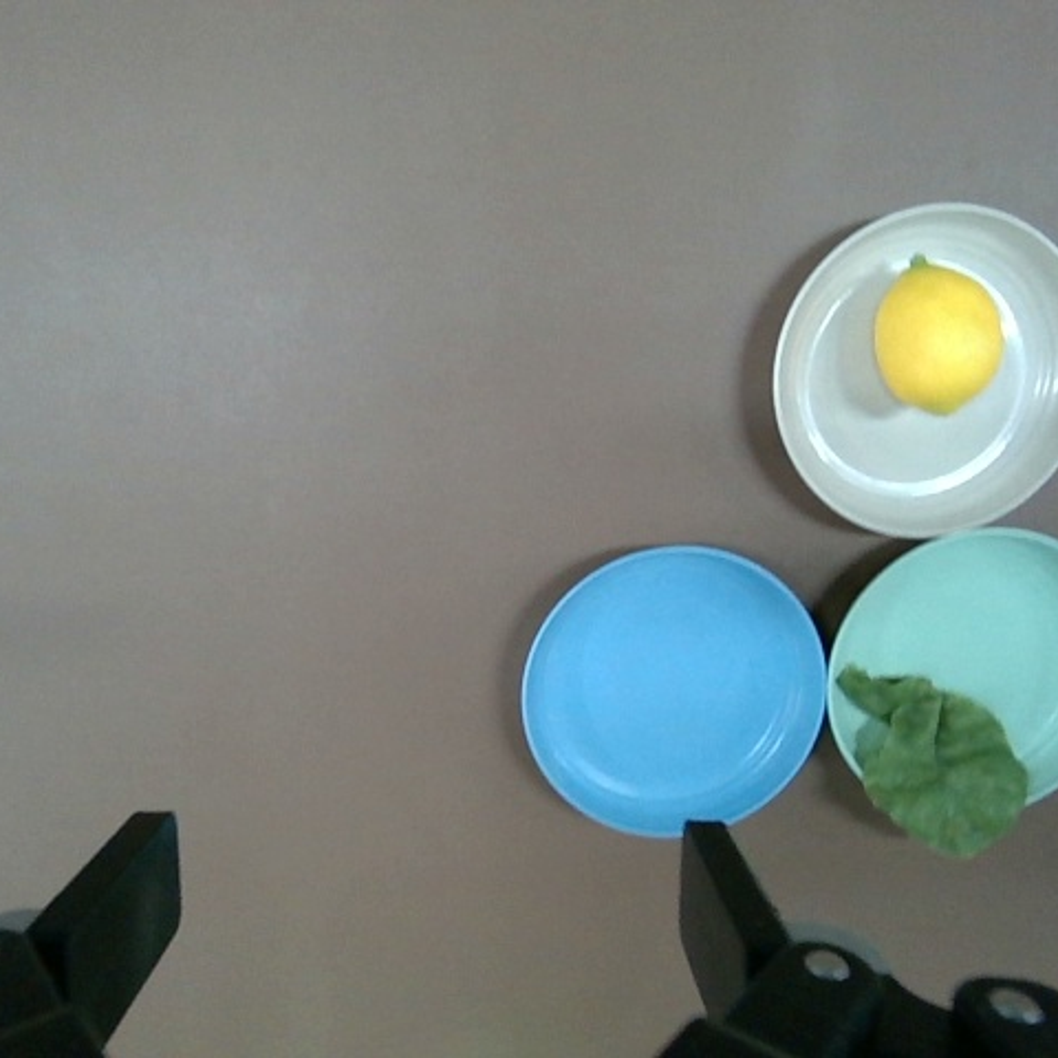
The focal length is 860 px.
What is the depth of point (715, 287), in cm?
52.7
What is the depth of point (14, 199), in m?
0.514
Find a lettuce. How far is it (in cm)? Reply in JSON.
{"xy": [942, 770], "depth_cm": 56.6}
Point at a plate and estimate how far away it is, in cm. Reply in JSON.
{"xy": [677, 666], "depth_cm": 56.8}
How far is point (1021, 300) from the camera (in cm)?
51.5
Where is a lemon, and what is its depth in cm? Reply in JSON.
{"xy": [935, 318], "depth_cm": 47.1}
